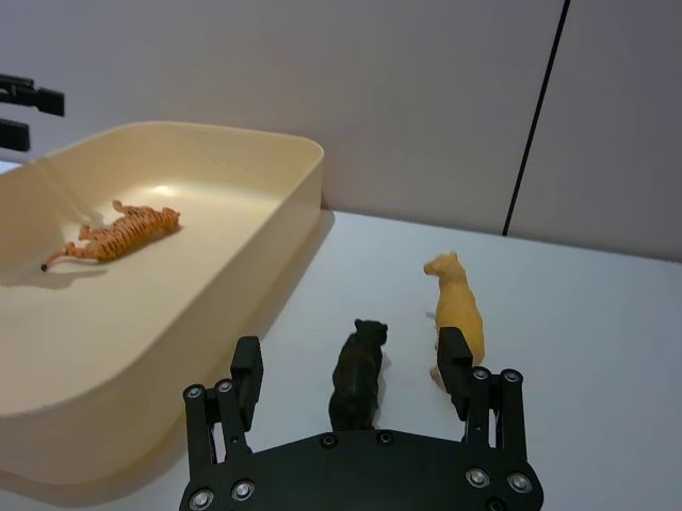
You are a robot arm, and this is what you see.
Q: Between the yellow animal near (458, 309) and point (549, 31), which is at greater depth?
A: point (549, 31)
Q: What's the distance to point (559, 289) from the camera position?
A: 361 mm
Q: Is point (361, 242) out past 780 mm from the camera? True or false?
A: false
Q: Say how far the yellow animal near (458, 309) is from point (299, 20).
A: 291 mm
